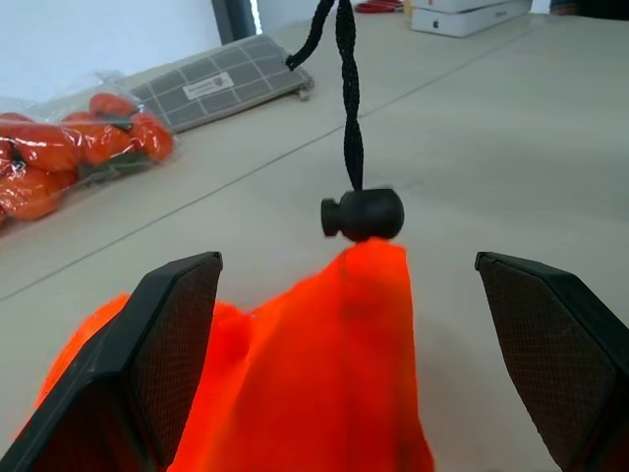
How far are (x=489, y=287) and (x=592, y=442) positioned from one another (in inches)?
1.60

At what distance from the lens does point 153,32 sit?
81.7cm

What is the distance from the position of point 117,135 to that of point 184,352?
0.301 metres

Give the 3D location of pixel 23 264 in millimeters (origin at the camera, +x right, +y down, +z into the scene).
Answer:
(-201, 19, 266)

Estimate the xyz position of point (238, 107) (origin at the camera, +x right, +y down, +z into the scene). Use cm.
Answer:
(-7.9, -13.7, 41.0)

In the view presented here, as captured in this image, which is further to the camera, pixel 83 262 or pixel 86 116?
pixel 86 116

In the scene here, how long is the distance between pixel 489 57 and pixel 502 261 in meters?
0.477

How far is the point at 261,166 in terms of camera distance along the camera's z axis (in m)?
0.330

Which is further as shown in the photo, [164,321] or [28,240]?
[28,240]

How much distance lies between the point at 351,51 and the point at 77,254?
239 millimetres

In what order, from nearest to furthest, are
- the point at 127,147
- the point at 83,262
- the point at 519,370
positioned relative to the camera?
the point at 519,370 < the point at 83,262 < the point at 127,147

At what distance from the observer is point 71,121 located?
1.021 ft

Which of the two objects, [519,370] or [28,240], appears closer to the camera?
[519,370]

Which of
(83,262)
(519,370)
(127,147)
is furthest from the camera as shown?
(127,147)

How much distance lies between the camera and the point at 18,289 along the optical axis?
24.5 cm

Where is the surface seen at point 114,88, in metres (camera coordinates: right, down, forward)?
(-0.197, -0.147, 0.380)

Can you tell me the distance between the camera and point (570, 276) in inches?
2.95

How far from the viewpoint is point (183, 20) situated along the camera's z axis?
84.8 cm

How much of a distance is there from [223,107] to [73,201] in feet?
0.564

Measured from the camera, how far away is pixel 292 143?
35.4cm

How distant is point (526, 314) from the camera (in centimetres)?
7.9

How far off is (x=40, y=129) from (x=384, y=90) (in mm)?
325

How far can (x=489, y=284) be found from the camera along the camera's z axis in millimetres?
96
